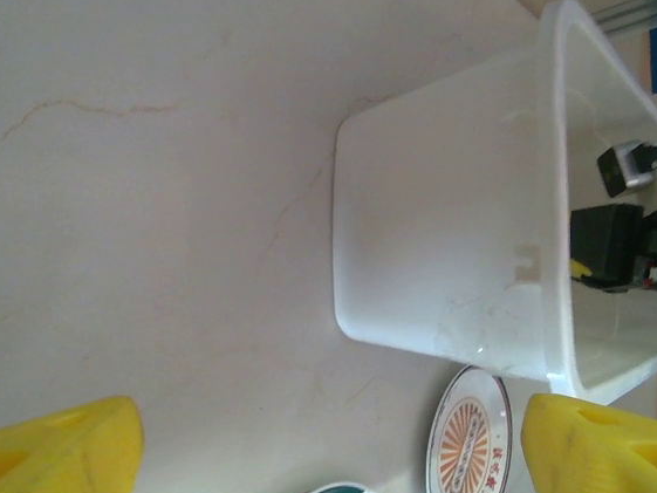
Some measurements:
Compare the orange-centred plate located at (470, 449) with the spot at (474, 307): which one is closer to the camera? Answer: the spot at (474, 307)
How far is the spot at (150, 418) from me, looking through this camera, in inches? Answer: ~10.0 inches
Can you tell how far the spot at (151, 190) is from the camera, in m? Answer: ~0.260 meters
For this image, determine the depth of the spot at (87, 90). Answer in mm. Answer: ~237 millimeters
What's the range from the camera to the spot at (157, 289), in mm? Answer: ~260 millimeters
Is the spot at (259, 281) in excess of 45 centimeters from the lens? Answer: nope
